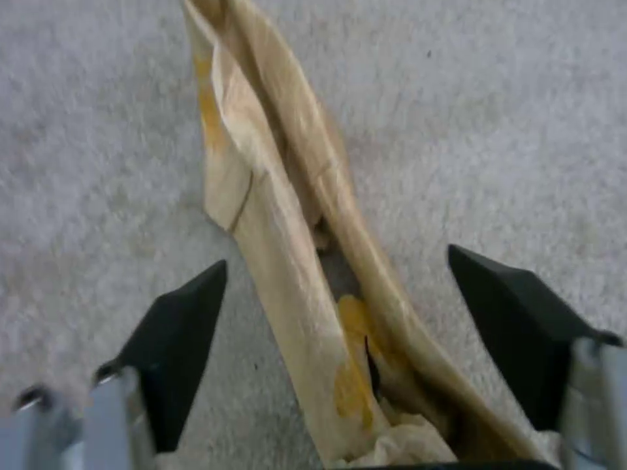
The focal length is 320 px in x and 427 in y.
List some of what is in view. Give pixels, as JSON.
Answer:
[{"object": "paper bag", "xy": [293, 262]}]

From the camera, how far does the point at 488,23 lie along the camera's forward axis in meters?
0.229

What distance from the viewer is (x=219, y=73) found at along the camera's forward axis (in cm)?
13.9

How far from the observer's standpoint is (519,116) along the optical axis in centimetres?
20.7

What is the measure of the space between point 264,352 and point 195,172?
7.8 centimetres

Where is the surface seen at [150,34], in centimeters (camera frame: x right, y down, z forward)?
(-9.6, -8.7, 18.9)

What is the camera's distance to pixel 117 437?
0.067 metres

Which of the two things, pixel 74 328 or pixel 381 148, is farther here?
pixel 381 148

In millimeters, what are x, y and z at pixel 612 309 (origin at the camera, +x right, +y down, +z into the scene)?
(163, 32, 175)

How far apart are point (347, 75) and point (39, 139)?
16.8cm

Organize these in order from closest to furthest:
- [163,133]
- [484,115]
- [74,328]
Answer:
[74,328] → [163,133] → [484,115]

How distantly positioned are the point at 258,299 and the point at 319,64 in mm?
115

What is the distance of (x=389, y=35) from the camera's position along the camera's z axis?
0.700ft

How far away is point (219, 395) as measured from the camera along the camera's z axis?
5.46 inches

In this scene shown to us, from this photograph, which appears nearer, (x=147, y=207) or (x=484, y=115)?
(x=147, y=207)

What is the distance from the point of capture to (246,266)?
15.5cm

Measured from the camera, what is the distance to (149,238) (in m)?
0.155

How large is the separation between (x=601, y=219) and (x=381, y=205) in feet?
0.448
